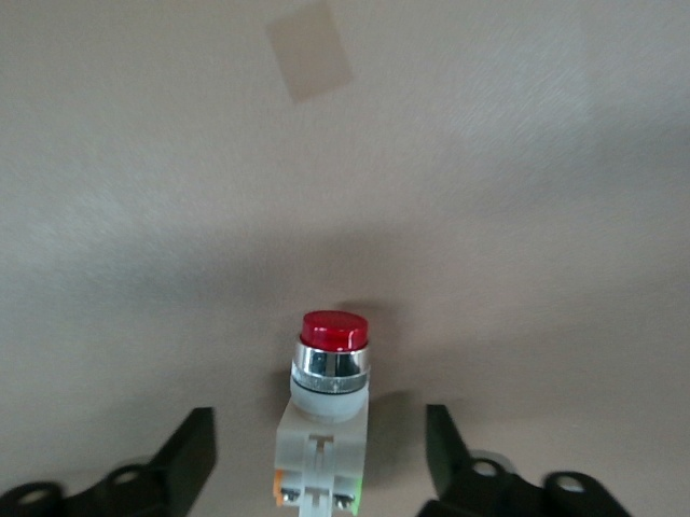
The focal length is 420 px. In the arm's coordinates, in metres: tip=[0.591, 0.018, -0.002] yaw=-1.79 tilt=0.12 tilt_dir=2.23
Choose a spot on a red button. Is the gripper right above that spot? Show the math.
Red button: pixel (327, 416)
Spot straight below the gripper: (322, 420)
Gap right in the picture ≈ 0.005 m
Gap up in the picture ≈ 0.014 m
Picture right, in the arm's axes = (cos(yaw), sin(yaw)) = (cos(-1.79), sin(-1.79)) = (-0.217, -0.976)
Picture up, in the arm's axes = (-sin(yaw), cos(yaw)) = (0.976, -0.217)
Move = gap right × picture right + gap up × picture up = 0.005 × (-0.217, -0.976) + 0.014 × (0.976, -0.217) = (0.013, -0.008) m
Goal = tip + move = (0.591, 0.018) + (0.013, -0.008) = (0.604, 0.010) m
Length of the move = √(0.013² + (-0.008)²) = 0.015 m
Lined up (within 0.02 m)? 0.015 < 0.02, so yes
